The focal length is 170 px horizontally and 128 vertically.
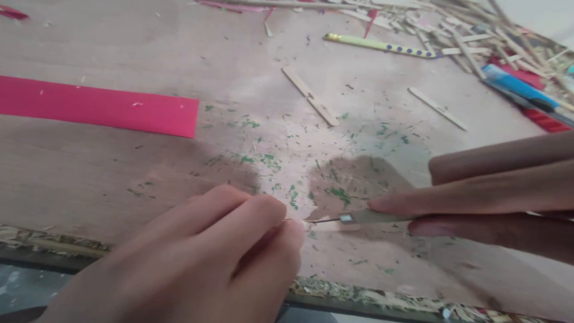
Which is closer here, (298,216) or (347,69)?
(298,216)

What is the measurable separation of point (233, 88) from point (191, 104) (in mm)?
43

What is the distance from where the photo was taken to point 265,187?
5.08 inches

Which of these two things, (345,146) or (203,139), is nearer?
(203,139)

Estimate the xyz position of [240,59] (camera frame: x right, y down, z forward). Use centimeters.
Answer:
(-4.4, -12.8, 15.2)

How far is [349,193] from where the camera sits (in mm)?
157

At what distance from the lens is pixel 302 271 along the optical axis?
124 mm

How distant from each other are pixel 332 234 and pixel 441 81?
281 millimetres

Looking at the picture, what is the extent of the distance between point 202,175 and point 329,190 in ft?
0.341

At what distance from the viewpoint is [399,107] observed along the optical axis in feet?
0.701

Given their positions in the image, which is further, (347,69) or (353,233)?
(347,69)

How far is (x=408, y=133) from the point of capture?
0.679 ft

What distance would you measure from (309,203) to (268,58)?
0.607 ft

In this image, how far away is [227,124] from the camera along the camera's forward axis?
5.12 inches

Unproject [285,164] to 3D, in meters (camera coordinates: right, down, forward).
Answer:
(-0.002, 0.004, 0.141)

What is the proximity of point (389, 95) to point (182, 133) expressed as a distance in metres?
0.222

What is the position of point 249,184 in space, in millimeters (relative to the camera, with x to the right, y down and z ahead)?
(-29, 23, 126)

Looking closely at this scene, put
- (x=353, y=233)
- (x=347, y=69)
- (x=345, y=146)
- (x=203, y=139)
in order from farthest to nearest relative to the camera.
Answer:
(x=347, y=69) > (x=345, y=146) > (x=353, y=233) > (x=203, y=139)

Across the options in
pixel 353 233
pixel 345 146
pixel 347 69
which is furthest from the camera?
pixel 347 69

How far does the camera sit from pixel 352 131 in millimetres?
180

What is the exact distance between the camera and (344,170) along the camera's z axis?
6.41 inches

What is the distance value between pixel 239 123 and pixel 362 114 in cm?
12.7

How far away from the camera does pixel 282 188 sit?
134 millimetres
